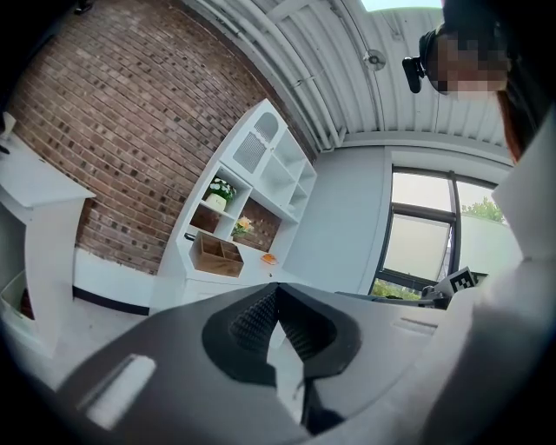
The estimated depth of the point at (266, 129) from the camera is 0.9 meters.
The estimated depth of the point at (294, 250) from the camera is 1.6 meters.
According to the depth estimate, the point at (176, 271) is 0.4 meters from the camera.
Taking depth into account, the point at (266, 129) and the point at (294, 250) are 1.3 meters apart.
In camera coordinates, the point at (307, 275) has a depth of 1.4 meters.
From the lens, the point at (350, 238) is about 1.3 meters away.
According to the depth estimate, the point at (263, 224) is 1.5 meters from the camera.
